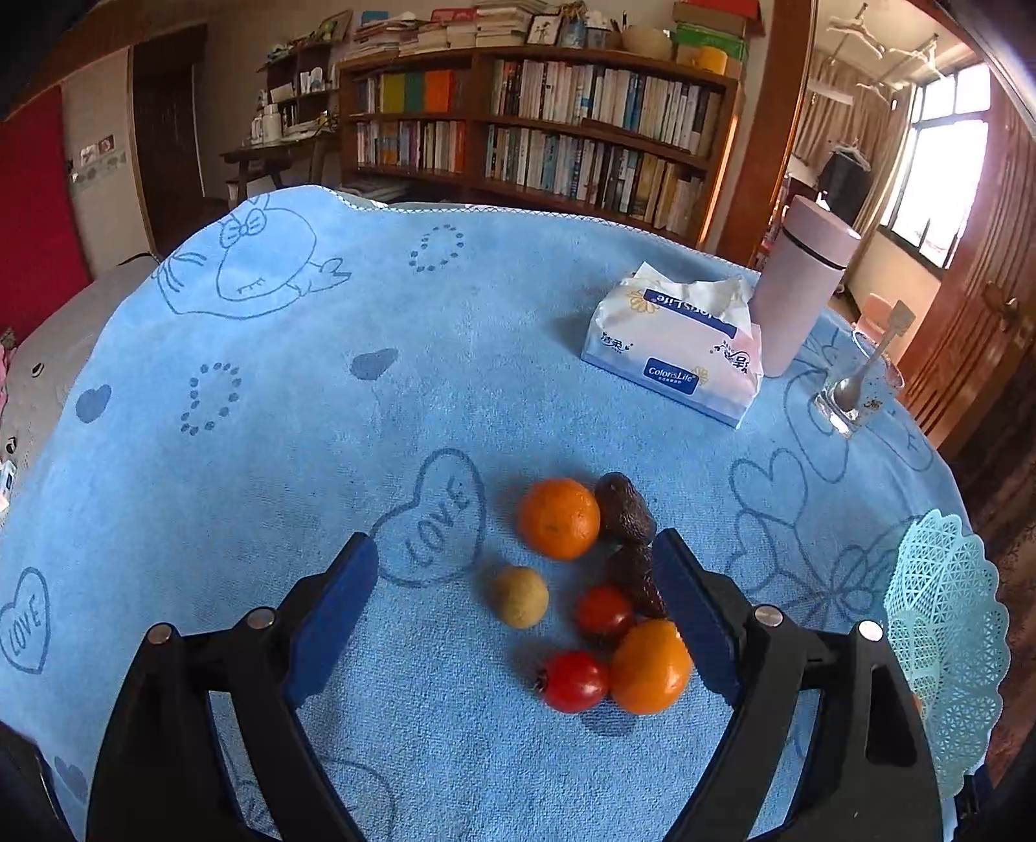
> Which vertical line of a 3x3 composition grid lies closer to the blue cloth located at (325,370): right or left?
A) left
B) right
A
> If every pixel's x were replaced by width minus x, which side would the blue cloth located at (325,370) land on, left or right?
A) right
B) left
A
